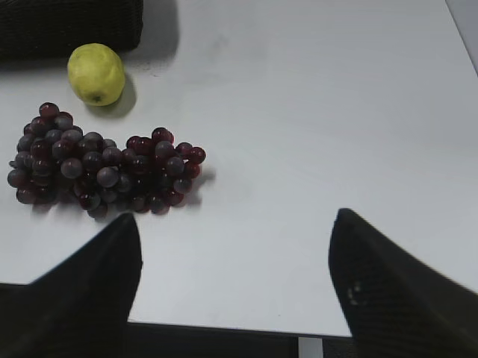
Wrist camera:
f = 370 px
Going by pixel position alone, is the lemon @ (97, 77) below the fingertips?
No.
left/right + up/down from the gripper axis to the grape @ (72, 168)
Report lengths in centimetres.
Go 14.9 centimetres to the left and 7.1 centimetres down.
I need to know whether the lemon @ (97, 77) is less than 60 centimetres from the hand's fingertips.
yes
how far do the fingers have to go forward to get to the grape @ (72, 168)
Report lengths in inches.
Close to 8.5 inches.
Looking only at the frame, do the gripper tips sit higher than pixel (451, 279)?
Yes.
